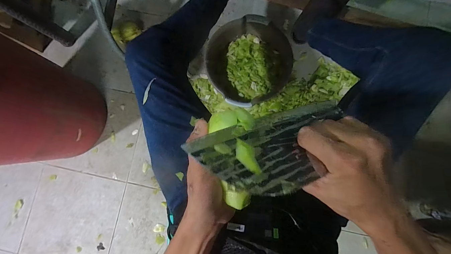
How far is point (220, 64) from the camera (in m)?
0.815
